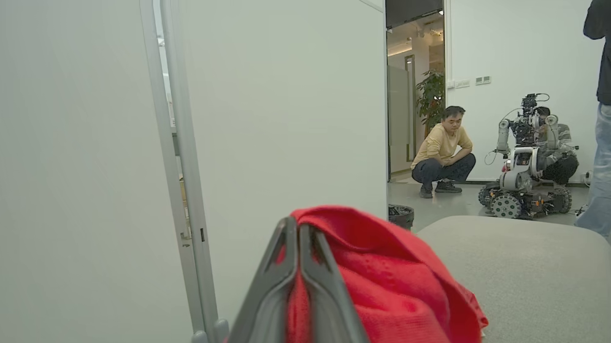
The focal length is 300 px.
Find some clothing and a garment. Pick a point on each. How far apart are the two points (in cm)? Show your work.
Clothing: at (439, 144), depth ~ 316.0 cm
Garment: at (428, 172), depth ~ 330.1 cm
Gap across the image ~ 27.9 cm
Depth gap = 330.1 - 316.0 = 14.1 cm
Total distance = sqrt(gap across the image**2 + depth gap**2) = sqrt(27.9**2 + 14.1**2) = 31.3 cm
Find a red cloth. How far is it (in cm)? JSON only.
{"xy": [418, 310], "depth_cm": 7.8}
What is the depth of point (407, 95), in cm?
438.0
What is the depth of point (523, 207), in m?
2.51
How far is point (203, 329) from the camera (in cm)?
78.5
